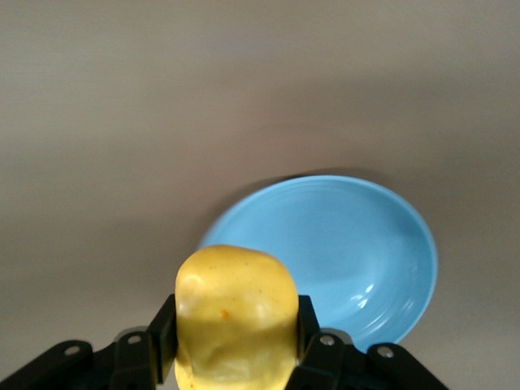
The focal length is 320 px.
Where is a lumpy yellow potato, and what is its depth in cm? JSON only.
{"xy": [236, 292], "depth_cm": 12.5}
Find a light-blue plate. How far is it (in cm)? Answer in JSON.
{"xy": [353, 243], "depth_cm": 26.7}
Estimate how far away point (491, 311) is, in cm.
30.8
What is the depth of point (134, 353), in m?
0.106
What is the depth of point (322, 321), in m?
0.293
